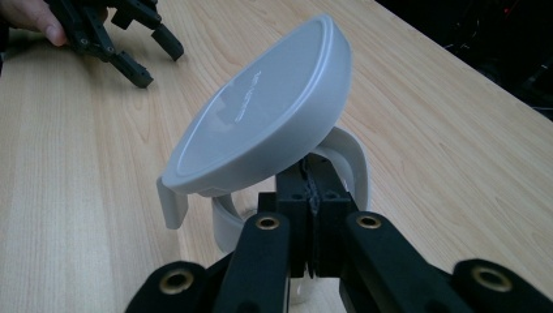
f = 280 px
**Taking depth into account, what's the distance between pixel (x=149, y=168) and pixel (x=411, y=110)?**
30.5 centimetres

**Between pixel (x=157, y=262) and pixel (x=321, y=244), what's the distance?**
16.8 centimetres

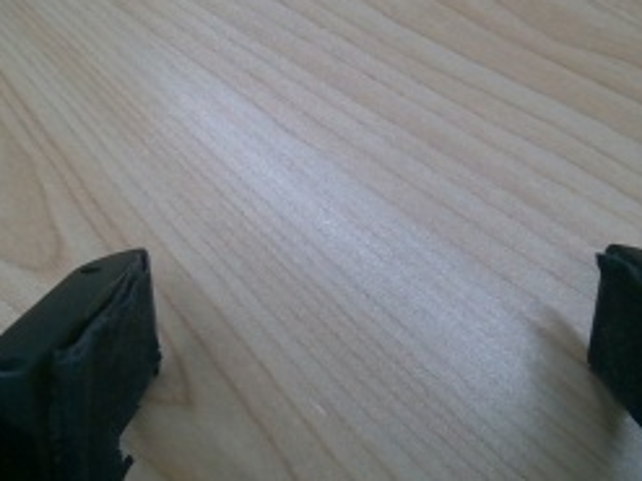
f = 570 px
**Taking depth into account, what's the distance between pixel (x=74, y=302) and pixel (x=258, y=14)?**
10.2 centimetres

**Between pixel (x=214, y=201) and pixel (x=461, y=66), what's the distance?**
6.9 centimetres

